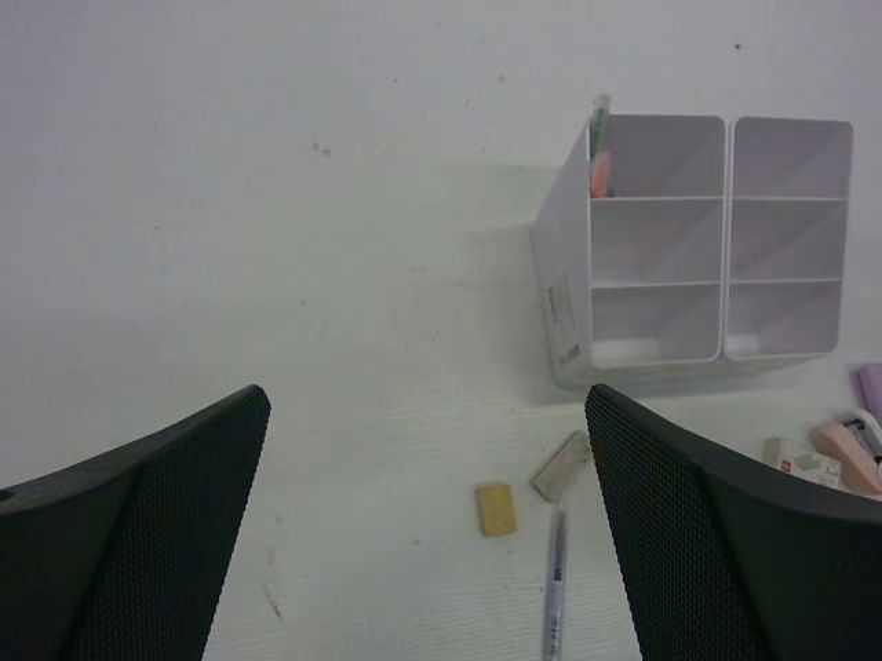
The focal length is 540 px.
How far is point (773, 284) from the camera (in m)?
0.362
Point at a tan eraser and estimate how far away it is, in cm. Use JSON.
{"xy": [494, 496], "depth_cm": 36.7}
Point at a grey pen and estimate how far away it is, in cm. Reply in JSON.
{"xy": [556, 599], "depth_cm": 36.0}
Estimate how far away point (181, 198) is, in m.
0.411
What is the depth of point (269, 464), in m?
0.362
